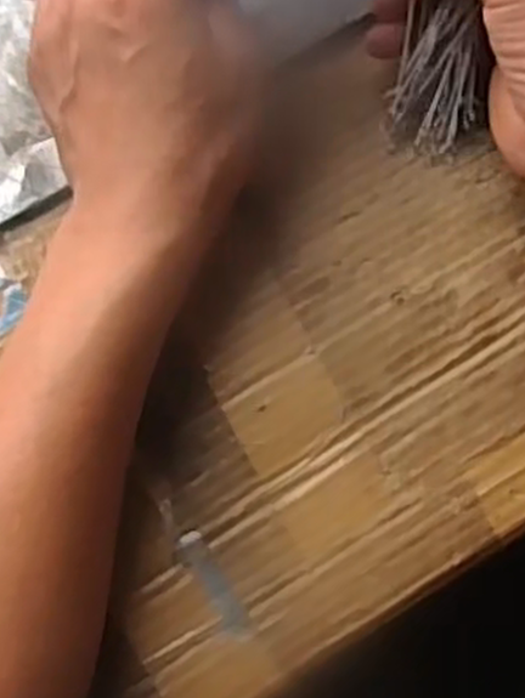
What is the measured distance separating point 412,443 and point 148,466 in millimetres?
107

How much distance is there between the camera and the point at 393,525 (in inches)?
15.09

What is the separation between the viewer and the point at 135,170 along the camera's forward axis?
13.84 inches

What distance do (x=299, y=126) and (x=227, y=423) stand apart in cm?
12.7

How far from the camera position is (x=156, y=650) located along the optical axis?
1.210ft

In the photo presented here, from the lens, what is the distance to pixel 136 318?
0.35 meters

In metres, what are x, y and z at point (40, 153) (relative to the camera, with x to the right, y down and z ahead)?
(-0.090, -0.079, 0.405)

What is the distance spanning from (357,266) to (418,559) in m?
0.12

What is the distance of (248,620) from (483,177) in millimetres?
208

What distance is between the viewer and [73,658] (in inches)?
13.18

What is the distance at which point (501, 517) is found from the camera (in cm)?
38.6

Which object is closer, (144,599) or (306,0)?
(144,599)

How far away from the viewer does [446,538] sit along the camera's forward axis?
1.257 ft

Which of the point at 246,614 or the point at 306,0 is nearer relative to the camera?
the point at 246,614

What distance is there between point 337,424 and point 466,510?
62mm

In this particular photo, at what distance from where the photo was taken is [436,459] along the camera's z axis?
15.37 inches

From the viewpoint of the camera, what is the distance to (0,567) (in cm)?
31.8

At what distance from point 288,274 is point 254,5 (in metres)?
0.12

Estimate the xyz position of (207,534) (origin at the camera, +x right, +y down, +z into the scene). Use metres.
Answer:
(-0.022, 0.074, 0.381)

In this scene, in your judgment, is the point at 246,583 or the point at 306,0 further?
the point at 306,0

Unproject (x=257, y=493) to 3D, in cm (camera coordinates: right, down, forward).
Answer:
(-0.2, 5.8, 38.5)
